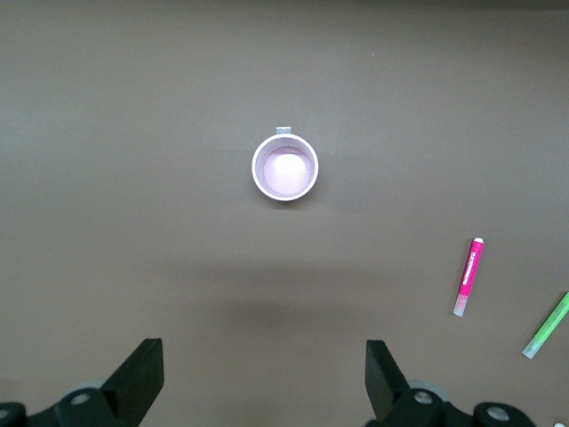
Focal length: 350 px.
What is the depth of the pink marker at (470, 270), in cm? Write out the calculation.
True size ≈ 13.4 cm
Edge pixels: (458, 315), (479, 237)
Apparent size = √((479 − 458)² + (315 − 237)²) = 81 px
Distance from the camera = focal length × true size ÷ apparent size = 350 × 13.4 ÷ 81 = 57.9 cm
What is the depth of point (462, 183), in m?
0.551
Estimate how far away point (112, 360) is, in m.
0.590
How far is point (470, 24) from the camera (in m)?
0.528
